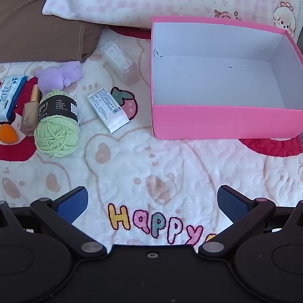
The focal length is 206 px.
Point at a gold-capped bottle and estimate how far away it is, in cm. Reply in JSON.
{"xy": [30, 113], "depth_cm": 36.0}
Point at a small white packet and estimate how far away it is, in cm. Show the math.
Pixel: (108, 110)
Endpoints: (98, 116), (117, 102)
Apparent span = sqrt((117 - 98)^2 + (116 - 102)^2) = 24 px
Actual span: about 4.2 cm
Depth = focal length * actual span / apparent span = 206 * 4.2 / 24 = 36.1 cm
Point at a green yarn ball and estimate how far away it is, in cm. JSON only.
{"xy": [57, 127], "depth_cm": 30.2}
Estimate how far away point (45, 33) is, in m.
0.385
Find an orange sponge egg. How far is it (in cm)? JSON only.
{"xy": [6, 133], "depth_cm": 34.5}
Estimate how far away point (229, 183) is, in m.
0.320
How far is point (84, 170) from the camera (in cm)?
33.7
